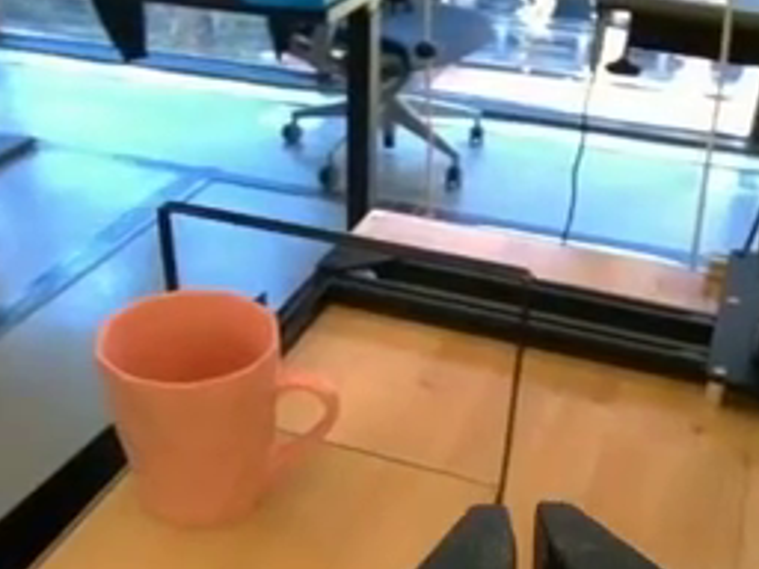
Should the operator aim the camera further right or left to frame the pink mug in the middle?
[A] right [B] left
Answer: B
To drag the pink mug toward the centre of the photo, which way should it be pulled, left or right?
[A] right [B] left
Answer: A
